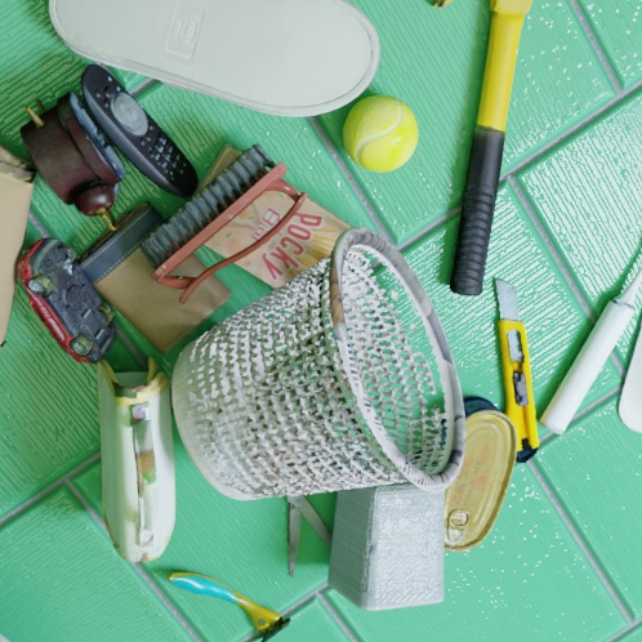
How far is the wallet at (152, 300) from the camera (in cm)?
104.6
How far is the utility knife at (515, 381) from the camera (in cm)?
114.4
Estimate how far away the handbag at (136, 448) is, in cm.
102.3
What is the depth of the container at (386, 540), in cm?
111.8
